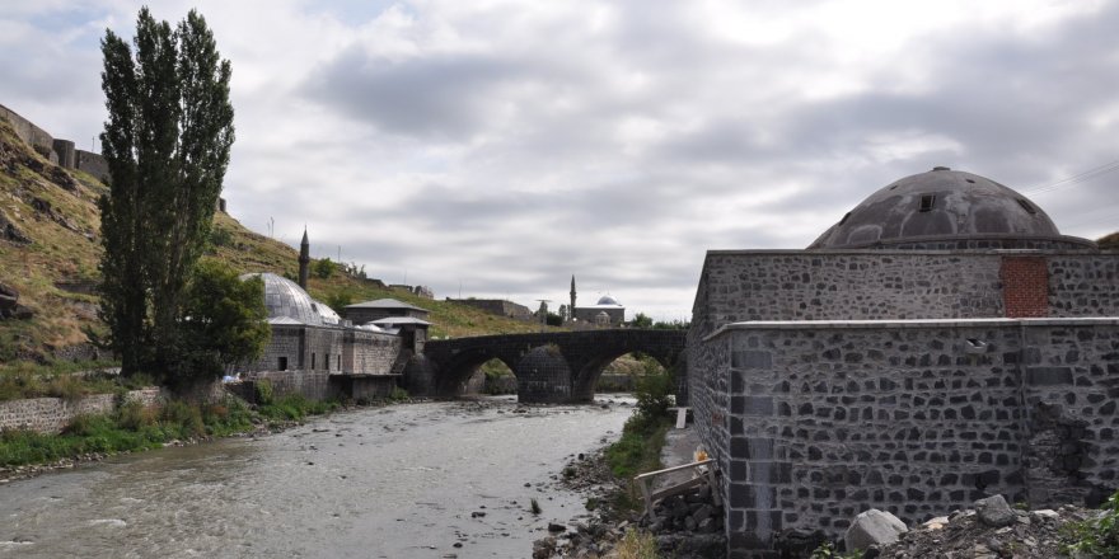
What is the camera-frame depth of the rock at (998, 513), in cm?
639.8
